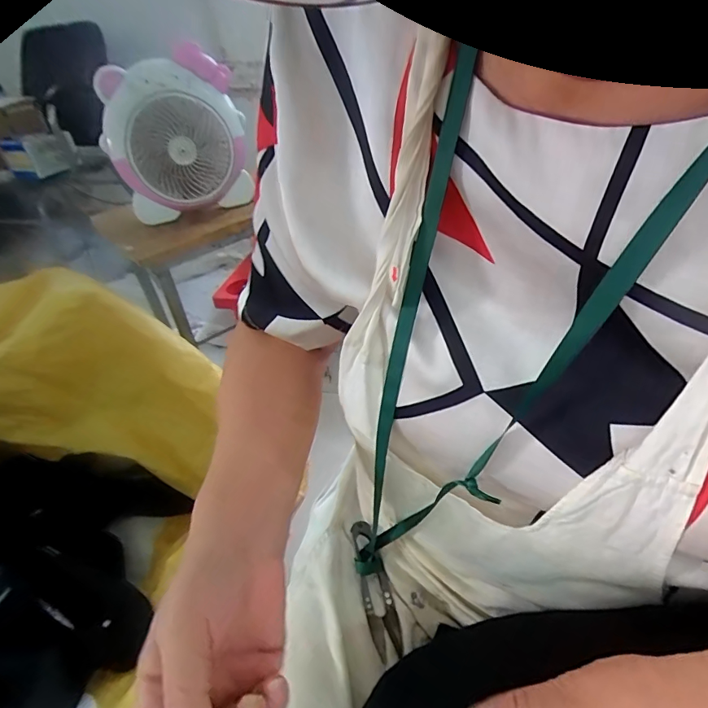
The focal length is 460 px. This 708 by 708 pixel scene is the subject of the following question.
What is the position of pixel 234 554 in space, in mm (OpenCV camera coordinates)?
(-69, 116, 264)

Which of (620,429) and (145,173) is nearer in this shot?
(620,429)

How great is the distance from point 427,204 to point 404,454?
0.510 ft

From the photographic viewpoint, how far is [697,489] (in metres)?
0.185

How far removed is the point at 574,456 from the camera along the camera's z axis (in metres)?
0.218

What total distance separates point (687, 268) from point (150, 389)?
0.898m

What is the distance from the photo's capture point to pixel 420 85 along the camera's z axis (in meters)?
0.189

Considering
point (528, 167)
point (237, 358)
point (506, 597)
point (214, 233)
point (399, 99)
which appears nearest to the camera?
point (528, 167)

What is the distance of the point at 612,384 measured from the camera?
198 mm

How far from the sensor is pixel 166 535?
90.6 centimetres

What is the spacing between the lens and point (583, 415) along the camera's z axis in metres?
0.210

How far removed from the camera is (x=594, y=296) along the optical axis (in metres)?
0.172

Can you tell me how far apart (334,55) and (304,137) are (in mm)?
39

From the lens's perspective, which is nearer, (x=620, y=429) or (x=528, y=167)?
(x=528, y=167)

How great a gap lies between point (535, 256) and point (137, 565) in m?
0.986

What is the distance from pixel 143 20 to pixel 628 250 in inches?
37.21

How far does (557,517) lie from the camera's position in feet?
0.787

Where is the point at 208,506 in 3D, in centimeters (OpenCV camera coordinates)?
(-9.0, 9.5, 28.4)

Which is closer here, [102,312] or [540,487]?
[540,487]

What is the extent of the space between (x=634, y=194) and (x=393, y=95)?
109 mm

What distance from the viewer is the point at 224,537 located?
26.9cm

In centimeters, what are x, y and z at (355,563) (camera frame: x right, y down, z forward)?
(0.1, 17.9, 39.0)

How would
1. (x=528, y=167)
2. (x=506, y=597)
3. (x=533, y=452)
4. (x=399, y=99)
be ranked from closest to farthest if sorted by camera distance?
(x=528, y=167), (x=399, y=99), (x=533, y=452), (x=506, y=597)
